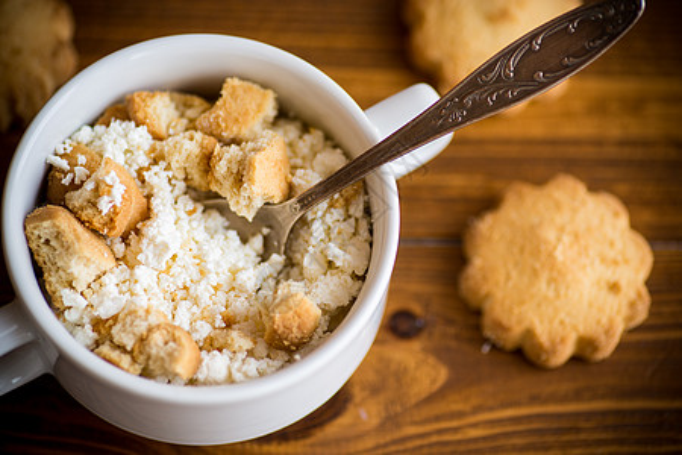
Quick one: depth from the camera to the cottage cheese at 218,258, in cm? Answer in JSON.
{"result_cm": 29.5}

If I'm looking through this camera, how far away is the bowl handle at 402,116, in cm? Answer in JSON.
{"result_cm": 30.4}

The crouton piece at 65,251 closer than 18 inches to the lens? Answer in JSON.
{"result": true}

